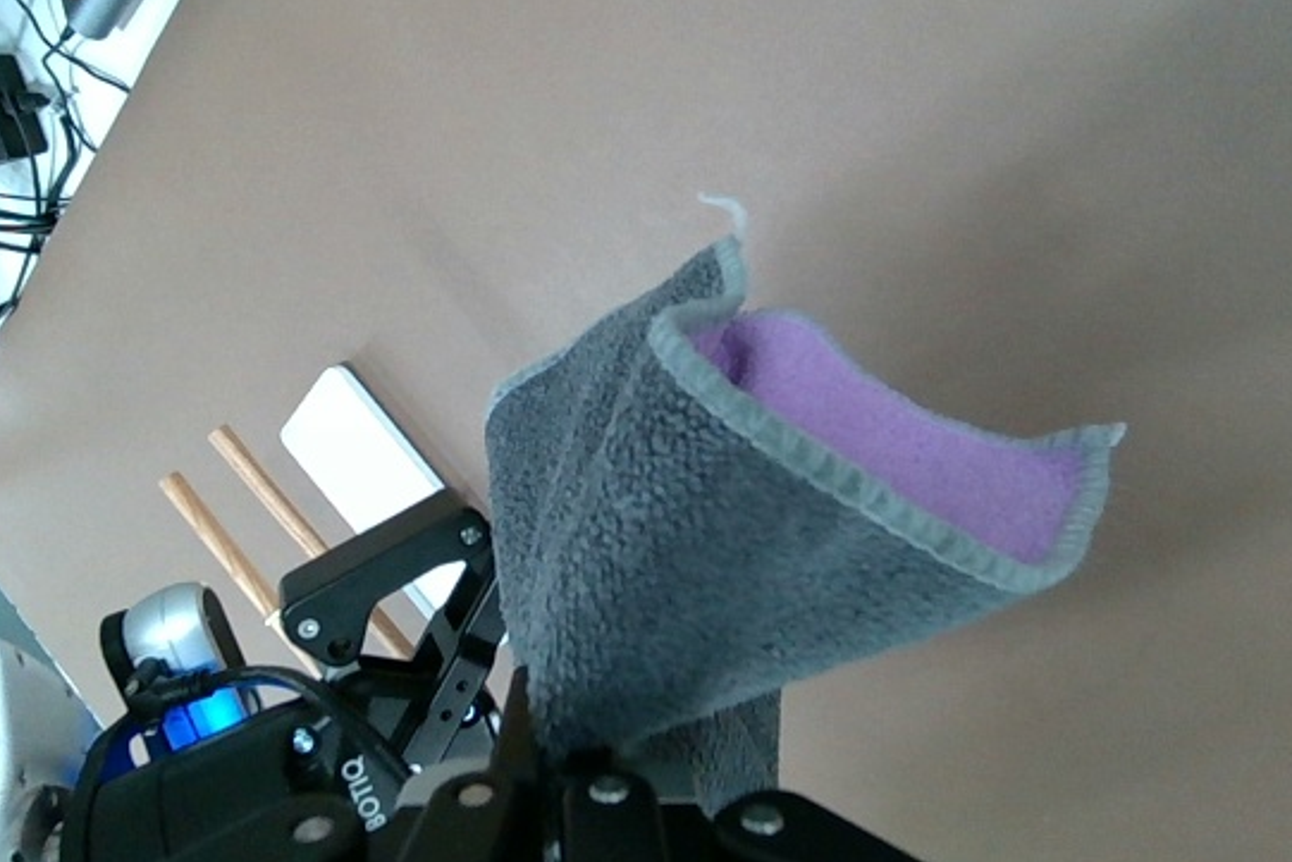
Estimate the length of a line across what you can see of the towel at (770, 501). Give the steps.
True size ≈ 6.0 cm
Edge pixels: (629, 303), (878, 651)
Size in pixels = sqrt((878 - 629)^2 + (651 - 303)^2) = 428 px
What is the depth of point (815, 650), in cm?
12.3
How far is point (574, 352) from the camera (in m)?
0.144
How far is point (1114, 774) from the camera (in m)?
0.496
